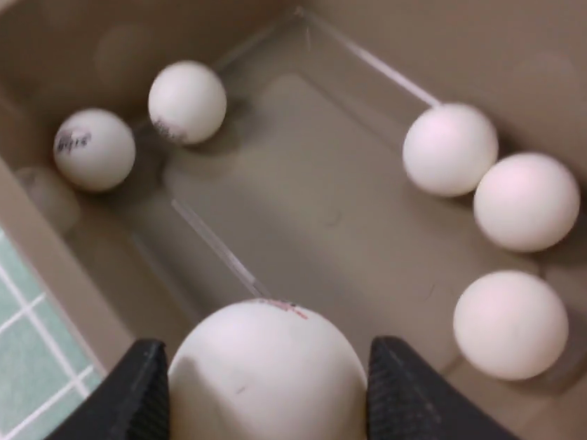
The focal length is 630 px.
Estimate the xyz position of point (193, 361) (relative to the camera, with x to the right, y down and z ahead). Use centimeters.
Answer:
(-1.8, 2.6, 11.4)

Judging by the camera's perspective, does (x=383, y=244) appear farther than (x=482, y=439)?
Yes

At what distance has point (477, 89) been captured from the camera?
311 mm

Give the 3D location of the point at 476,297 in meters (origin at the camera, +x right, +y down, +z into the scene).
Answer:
(0.067, 0.029, 0.240)

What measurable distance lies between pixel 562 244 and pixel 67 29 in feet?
0.81

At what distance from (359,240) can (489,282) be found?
0.07 m

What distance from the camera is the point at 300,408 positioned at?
0.353ft

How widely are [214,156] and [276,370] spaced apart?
22.4 centimetres

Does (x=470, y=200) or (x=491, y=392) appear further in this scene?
(x=470, y=200)

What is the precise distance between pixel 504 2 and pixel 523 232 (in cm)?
9.4

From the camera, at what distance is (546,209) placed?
0.26 metres

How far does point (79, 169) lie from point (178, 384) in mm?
199

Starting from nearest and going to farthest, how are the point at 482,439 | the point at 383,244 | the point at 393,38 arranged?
the point at 482,439, the point at 383,244, the point at 393,38

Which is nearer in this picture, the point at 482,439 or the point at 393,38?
the point at 482,439

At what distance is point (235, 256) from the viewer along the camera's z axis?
0.29 m

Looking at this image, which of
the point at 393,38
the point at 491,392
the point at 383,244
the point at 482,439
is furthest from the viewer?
the point at 393,38

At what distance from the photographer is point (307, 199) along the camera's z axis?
30.5 cm

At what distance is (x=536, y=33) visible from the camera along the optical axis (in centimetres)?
26.6

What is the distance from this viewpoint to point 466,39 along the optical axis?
0.979ft

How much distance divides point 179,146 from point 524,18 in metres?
0.17

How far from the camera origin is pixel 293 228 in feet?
0.98

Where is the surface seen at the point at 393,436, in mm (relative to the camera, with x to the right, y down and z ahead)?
(15, 34, 100)

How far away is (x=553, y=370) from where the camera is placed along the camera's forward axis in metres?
0.26
